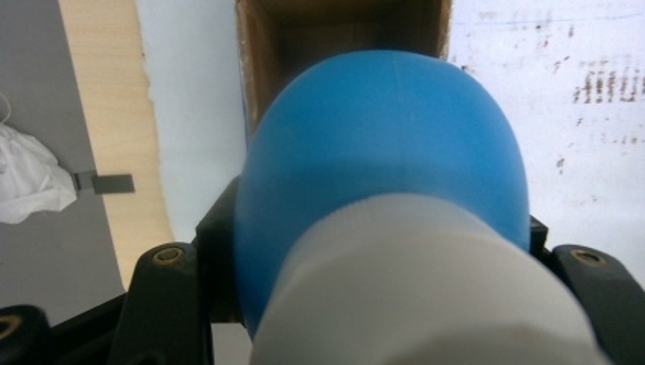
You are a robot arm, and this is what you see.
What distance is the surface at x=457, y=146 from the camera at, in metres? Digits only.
0.079

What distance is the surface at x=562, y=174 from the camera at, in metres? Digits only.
0.344

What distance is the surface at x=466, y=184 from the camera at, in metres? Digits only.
0.078

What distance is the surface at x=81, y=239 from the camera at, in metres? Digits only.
1.137

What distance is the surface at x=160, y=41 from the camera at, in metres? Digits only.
0.317

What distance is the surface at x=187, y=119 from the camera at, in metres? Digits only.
0.339

